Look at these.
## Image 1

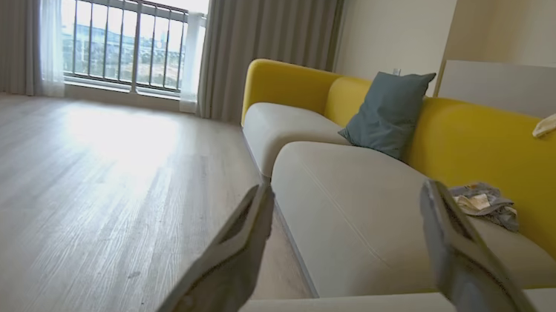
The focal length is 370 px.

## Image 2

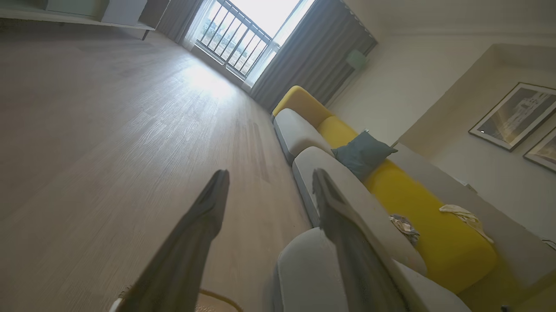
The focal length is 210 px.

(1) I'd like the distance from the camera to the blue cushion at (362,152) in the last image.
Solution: approximately 191cm
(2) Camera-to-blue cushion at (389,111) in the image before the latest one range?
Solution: approximately 159cm
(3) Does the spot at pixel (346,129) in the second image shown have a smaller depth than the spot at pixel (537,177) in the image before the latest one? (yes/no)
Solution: no
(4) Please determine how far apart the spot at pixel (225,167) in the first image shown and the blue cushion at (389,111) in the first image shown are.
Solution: approximately 103cm
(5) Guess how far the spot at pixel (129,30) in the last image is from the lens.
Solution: approximately 207cm
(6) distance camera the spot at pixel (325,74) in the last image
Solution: approximately 365cm
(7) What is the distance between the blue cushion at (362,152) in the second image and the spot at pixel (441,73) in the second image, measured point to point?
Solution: approximately 147cm
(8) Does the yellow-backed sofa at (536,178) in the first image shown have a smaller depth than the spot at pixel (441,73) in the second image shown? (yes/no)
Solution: yes
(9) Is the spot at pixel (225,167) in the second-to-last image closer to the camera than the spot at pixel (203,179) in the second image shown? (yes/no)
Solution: no
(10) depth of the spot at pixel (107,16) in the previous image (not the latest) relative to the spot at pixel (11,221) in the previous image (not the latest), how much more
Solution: approximately 196cm
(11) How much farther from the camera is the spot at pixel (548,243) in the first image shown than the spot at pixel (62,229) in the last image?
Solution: 35cm
